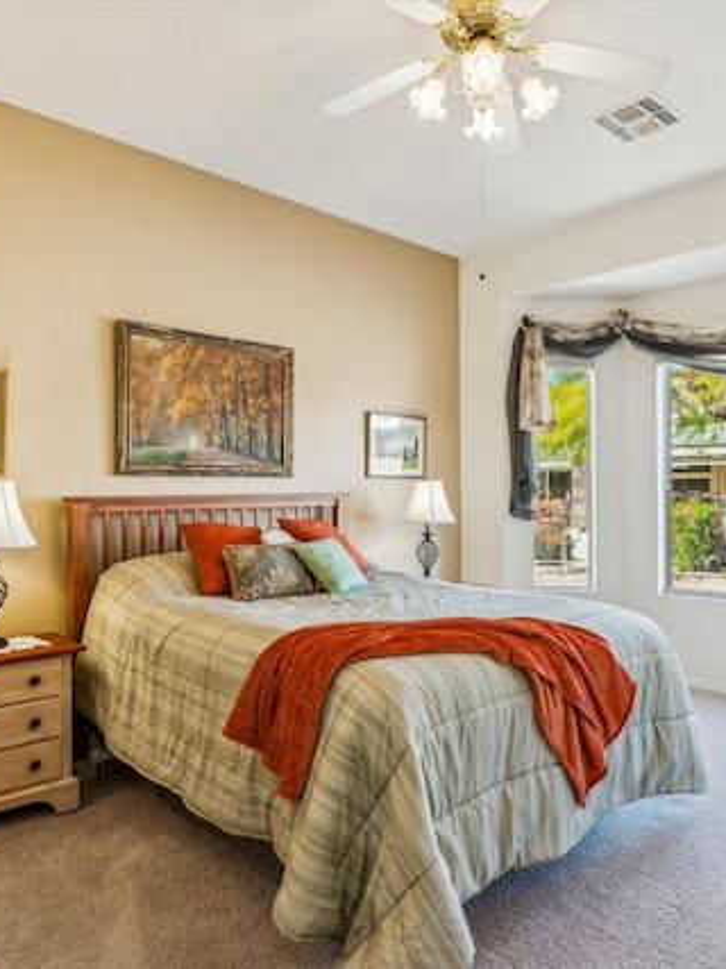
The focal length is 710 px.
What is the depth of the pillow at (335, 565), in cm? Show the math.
Edges: (291, 547), (369, 584)
Physical span ≈ 44.0 cm
Span in the image = sqrt((369 - 291)^2 + (584 - 547)^2) = 86 px
Distance from the camera = focal length * physical span / span in the image = 710 * 44.0 / 86 = 363.3 cm
